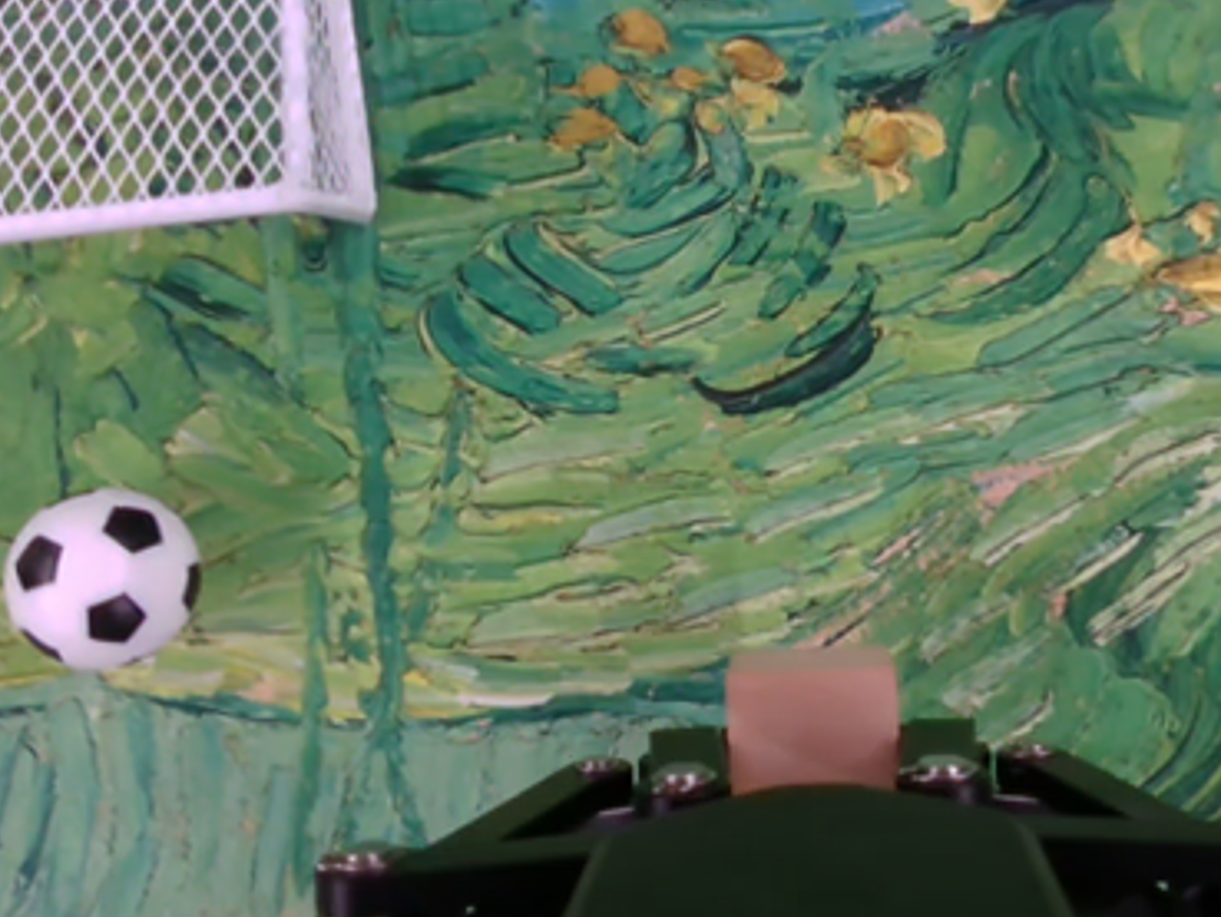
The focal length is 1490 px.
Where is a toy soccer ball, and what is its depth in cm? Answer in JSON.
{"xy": [100, 574], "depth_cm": 28.5}
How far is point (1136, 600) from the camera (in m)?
0.331
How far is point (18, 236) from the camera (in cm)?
26.0
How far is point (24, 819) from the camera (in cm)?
31.8
